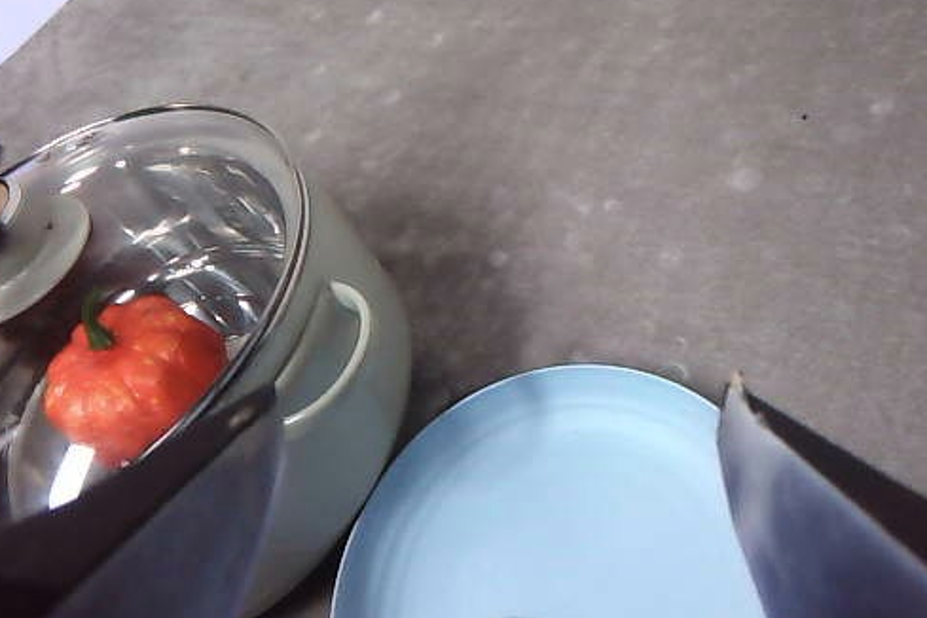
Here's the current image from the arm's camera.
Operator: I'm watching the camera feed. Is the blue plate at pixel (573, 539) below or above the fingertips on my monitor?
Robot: below
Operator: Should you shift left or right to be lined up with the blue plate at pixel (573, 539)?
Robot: right
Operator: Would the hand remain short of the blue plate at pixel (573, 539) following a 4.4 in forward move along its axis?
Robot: yes
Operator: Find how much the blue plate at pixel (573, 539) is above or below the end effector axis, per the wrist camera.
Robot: down: 7.4 in
